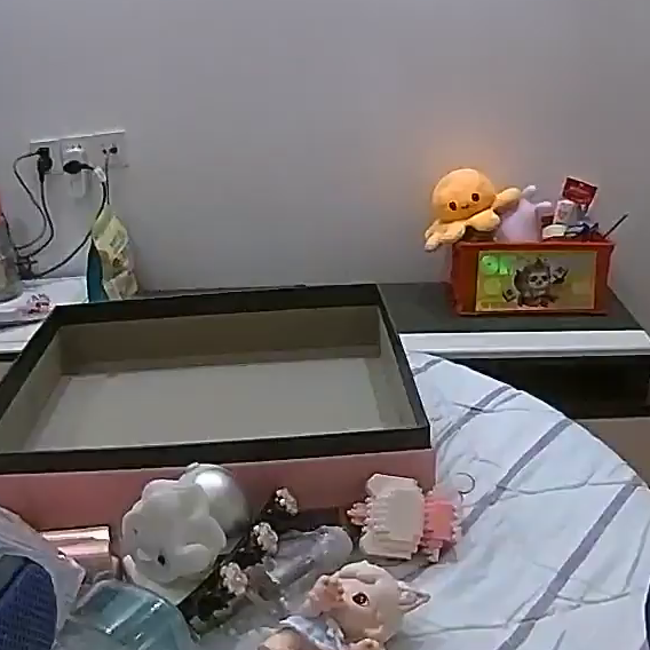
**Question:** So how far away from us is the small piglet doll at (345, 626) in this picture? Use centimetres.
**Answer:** 29.9 centimetres

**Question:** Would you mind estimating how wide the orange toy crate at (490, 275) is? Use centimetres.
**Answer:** 14.4 centimetres

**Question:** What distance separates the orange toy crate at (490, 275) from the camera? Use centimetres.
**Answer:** 141.0 centimetres

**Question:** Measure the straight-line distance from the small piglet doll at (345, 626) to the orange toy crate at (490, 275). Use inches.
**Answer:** 46.7 inches

